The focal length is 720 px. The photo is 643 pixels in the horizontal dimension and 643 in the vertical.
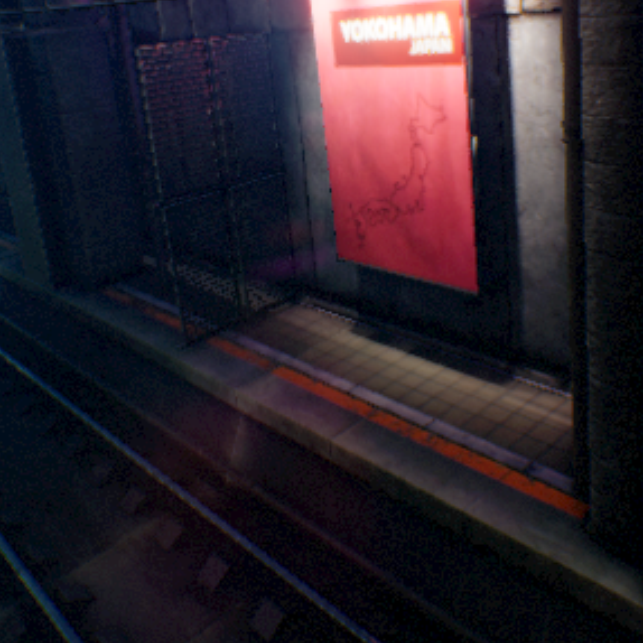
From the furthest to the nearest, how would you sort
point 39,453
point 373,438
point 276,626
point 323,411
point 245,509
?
point 39,453 → point 245,509 → point 323,411 → point 373,438 → point 276,626

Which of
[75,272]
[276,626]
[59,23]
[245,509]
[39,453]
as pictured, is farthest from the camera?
[75,272]

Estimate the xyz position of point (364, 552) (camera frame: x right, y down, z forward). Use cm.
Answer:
(50, 260, 915)

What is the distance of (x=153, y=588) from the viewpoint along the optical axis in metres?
9.24

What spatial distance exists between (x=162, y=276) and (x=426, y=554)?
7.93m

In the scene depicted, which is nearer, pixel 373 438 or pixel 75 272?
pixel 373 438

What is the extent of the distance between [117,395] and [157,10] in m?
7.53

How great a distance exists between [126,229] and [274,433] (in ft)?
22.5

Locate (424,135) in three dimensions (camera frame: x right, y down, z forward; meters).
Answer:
(1.35, -2.45, 9.09)

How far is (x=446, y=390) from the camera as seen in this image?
10055mm

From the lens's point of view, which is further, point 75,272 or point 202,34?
point 75,272

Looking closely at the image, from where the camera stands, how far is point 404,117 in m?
9.21

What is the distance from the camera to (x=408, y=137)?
9287mm

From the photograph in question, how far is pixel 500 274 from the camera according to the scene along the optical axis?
9.85m

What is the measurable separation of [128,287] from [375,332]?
5813 mm

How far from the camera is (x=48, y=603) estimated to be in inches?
341

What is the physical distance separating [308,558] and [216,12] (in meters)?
9.06

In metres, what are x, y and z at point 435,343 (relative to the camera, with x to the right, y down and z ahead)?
(1.73, 0.25, 11.16)

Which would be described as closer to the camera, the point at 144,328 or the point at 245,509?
the point at 245,509

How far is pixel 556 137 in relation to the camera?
27.8ft

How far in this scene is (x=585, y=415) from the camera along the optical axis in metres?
7.56

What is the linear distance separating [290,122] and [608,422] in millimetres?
7441

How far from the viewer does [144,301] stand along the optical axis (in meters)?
14.2
